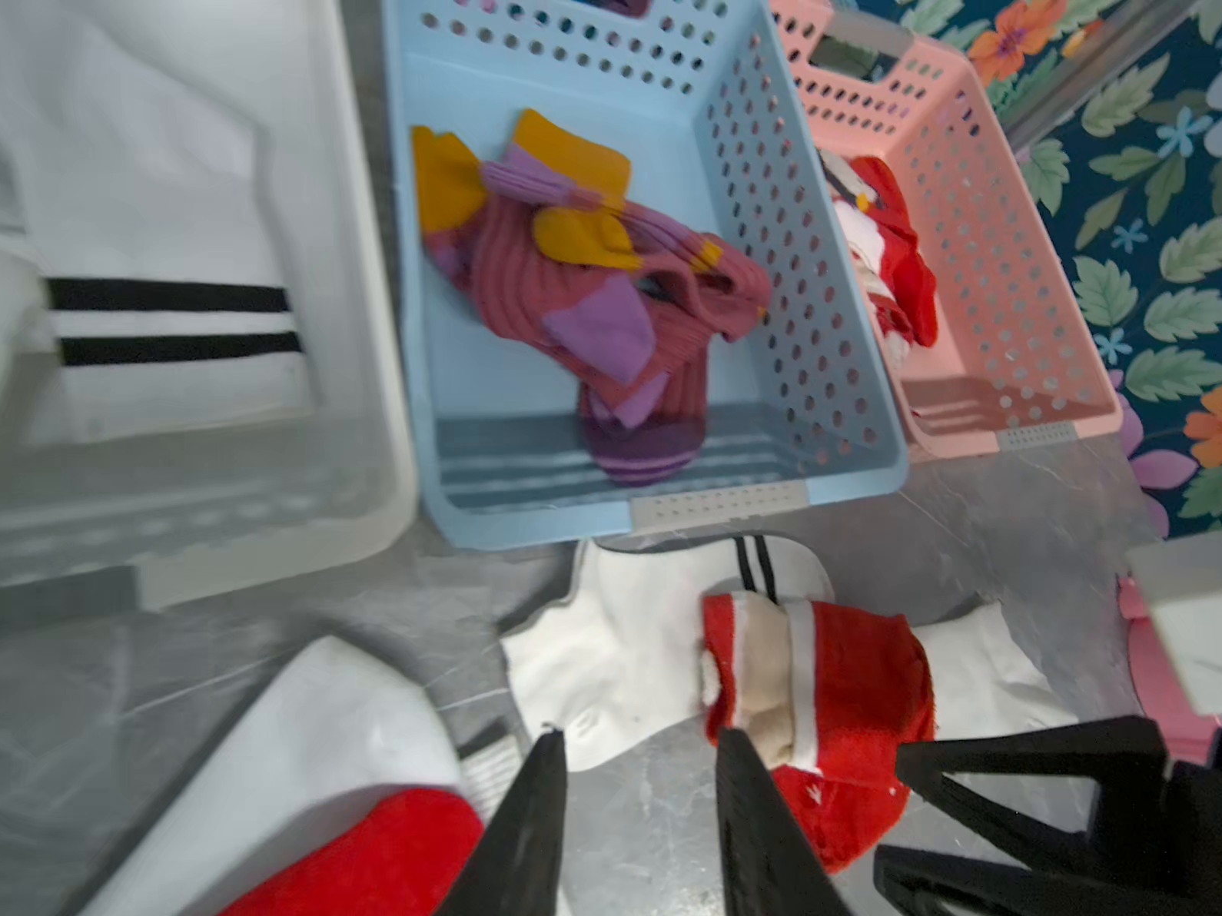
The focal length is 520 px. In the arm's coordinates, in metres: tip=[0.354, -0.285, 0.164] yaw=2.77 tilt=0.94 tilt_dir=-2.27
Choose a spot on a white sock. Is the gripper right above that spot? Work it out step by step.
White sock: pixel (606, 655)
Where the gripper would land: (511, 723)
Offset right in the picture ≈ 0.039 m
Offset up in the picture ≈ 0.027 m
Picture right, in the arm's axes = (cos(yaw), sin(yaw)) = (cos(2.77), sin(2.77)) = (-0.932, 0.363)
Picture up, in the arm's axes = (-sin(yaw), cos(yaw)) = (-0.363, -0.932)
Move = offset right × picture right + offset up × picture up = 0.039 × (-0.932, 0.363) + 0.027 × (-0.363, -0.932) = (-0.046, -0.011) m
New position = tip + move = (0.354, -0.285) + (-0.046, -0.011) = (0.308, -0.296) m
Length of the move = √((-0.046)² + (-0.011)²) = 0.047 m
Lined up (within 0.02 m)? 0.047 ≥ 0.02, so no
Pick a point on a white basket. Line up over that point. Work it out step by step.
White basket: pixel (222, 510)
Where the gripper would land: (511, 723)
Offset right in the picture ≈ -0.119 m
Offset up in the picture ≈ 0.073 m
Picture right, in the arm's axes = (cos(yaw), sin(yaw)) = (cos(2.77), sin(2.77)) = (-0.932, 0.363)
Picture up, in the arm's axes = (-sin(yaw), cos(yaw)) = (-0.363, -0.932)
Move = offset right × picture right + offset up × picture up = -0.119 × (-0.932, 0.363) + 0.073 × (-0.363, -0.932) = (0.084, -0.111) m
New position = tip + move = (0.354, -0.285) + (0.084, -0.111) = (0.438, -0.396) m
Length of the move = √(0.084² + (-0.111)²) = 0.139 m
Already lined up (within 0.02 m)? 0.139 ≥ 0.02, so no
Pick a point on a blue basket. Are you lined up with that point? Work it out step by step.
Blue basket: pixel (672, 87)
Where the gripper would land: (511, 723)
Offset right in the picture ≈ 0.062 m
Offset up in the picture ≈ 0.361 m
Picture right, in the arm's axes = (cos(yaw), sin(yaw)) = (cos(2.77), sin(2.77)) = (-0.932, 0.363)
Picture up, in the arm's axes = (-sin(yaw), cos(yaw)) = (-0.363, -0.932)
Move = offset right × picture right + offset up × picture up = 0.062 × (-0.932, 0.363) + 0.361 × (-0.363, -0.932) = (-0.189, -0.314) m
New position = tip + move = (0.354, -0.285) + (-0.189, -0.314) = (0.165, -0.599) m
Length of the move = √((-0.189)² + (-0.314)²) = 0.366 m
Lined up (within 0.02 m)? 0.366 ≥ 0.02, so no
